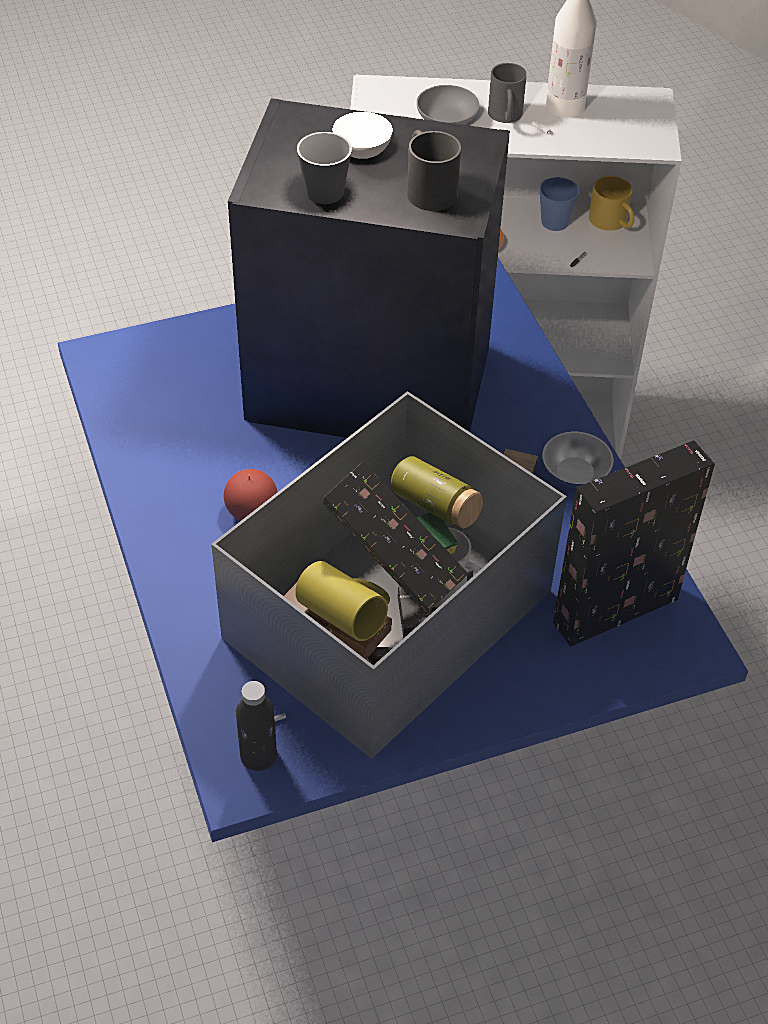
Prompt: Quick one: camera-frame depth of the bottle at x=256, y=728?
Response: ~2.04 metres

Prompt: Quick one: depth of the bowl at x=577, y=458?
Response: ~2.50 metres

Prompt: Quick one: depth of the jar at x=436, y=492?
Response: ~2.17 metres

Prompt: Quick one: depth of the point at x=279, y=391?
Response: ~2.47 metres

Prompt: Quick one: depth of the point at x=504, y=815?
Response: ~2.95 metres

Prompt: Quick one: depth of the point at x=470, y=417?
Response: ~2.49 metres

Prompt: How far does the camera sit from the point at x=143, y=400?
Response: ~2.57 metres

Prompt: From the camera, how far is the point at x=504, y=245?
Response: ~3.15 metres

